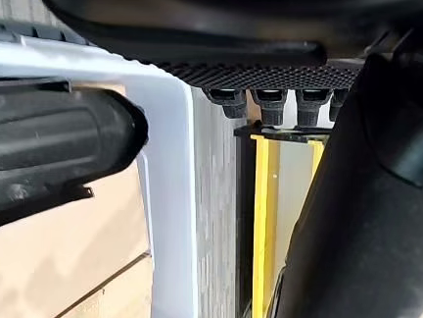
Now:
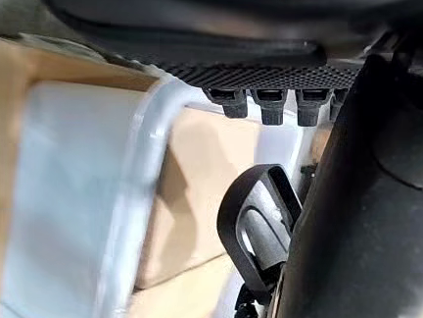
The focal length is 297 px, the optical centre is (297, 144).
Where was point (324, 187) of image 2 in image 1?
on the gripper
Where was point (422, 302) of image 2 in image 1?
on the gripper
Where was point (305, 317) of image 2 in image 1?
on the gripper
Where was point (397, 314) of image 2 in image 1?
on the gripper
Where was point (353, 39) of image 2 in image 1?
on the gripper
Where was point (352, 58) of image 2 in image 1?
on the gripper
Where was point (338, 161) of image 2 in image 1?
on the gripper
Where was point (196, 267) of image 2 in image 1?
[88, 299]
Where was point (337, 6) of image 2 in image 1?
on the gripper
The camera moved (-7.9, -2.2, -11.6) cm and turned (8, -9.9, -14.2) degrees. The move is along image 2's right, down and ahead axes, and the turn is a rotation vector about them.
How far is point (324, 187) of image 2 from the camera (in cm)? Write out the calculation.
Match in image 1: it moves with the camera, so can't triangulate
Estimated depth ≈ 7.2 cm
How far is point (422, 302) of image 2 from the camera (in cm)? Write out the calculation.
Match in image 1: it moves with the camera, so can't triangulate
Estimated depth ≈ 7.4 cm
